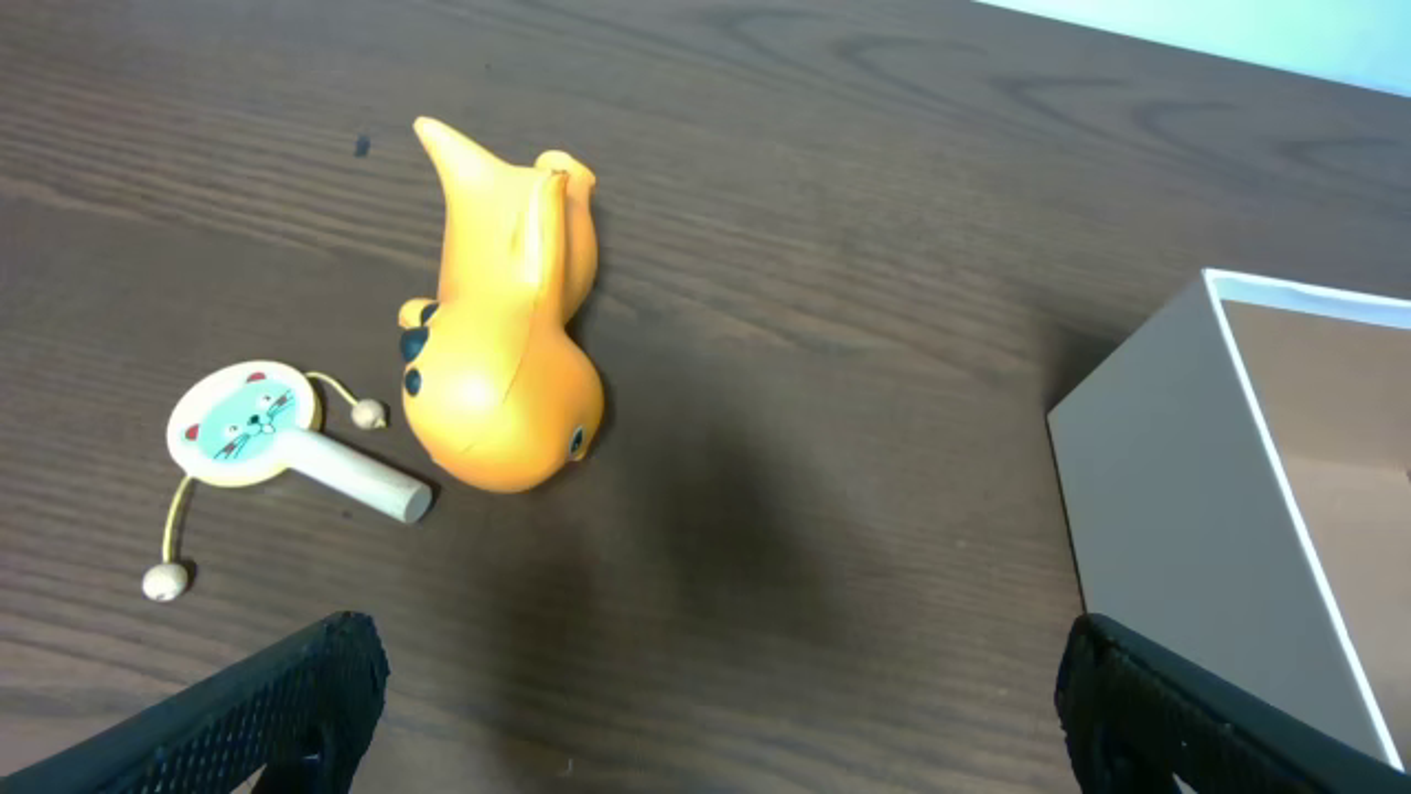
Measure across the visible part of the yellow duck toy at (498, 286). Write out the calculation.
True size ≈ 12.5 cm
Edges: (493, 154), (507, 489)
Apparent size = √((507 - 493)² + (489 - 154)²) = 335 px
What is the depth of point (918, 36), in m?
0.476
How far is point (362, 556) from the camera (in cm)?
25.1
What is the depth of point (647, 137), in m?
0.386
